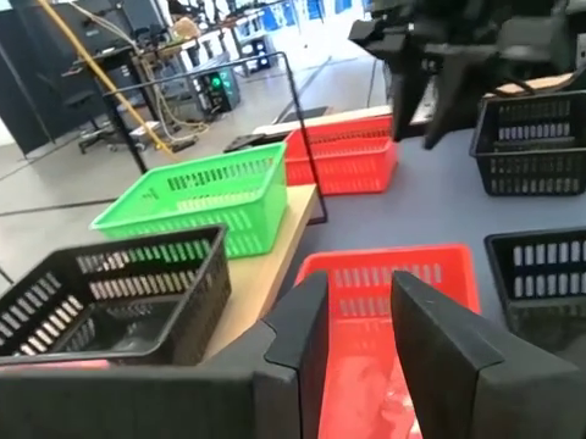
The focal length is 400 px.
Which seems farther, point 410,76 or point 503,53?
point 410,76

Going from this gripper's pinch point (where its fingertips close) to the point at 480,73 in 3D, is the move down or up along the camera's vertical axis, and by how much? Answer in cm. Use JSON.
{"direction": "up", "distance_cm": 13.1}

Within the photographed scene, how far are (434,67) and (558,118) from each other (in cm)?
23.2

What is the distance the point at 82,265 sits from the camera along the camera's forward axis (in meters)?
0.319

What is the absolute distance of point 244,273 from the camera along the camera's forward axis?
0.321 metres

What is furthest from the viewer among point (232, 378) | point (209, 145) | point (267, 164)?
point (209, 145)

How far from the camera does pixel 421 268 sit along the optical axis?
0.881 feet

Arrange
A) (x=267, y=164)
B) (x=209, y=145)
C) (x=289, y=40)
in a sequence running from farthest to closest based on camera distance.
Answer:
(x=289, y=40) → (x=209, y=145) → (x=267, y=164)

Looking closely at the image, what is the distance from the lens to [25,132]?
15.181 feet

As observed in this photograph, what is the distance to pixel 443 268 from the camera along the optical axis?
0.862ft

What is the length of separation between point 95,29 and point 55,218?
6.494 ft

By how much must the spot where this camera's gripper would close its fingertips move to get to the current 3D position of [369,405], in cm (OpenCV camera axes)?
(3.0, 9.5, 13.1)

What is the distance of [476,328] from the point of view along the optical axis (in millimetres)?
68

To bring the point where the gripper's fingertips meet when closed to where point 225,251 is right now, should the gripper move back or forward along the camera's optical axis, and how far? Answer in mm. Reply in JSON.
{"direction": "forward", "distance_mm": 167}

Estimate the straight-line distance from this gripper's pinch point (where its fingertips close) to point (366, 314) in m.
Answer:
0.198

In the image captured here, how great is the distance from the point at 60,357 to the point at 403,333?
0.611ft

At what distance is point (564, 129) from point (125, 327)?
0.508 m

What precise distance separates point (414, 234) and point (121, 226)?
0.259 metres

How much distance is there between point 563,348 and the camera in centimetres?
23.3

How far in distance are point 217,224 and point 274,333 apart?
21.6cm

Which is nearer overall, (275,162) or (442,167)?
(275,162)

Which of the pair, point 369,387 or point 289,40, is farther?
point 289,40

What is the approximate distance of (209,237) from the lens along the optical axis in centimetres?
28.5

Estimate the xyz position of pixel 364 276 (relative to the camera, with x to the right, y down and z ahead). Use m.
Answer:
(0.052, 0.041, 0.284)

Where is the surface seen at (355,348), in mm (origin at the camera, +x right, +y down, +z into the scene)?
(45, 92, 279)

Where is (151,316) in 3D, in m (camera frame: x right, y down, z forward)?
(-0.108, 0.075, 0.312)

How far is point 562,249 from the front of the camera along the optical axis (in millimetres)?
247
